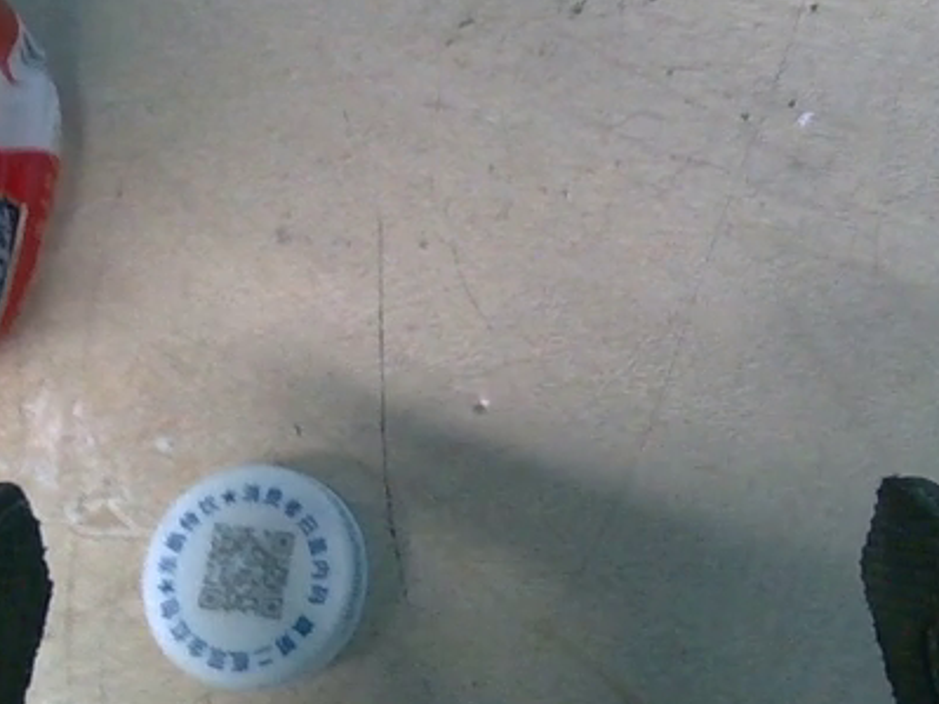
Q: For a two-finger grasp, how wide is the white cap at pixel (255,573) in inches?
A: roughly 1.2 inches
Q: Estimate the distance from the camera to the white cap at pixel (255,573). Give it in inches.
A: roughly 4.9 inches
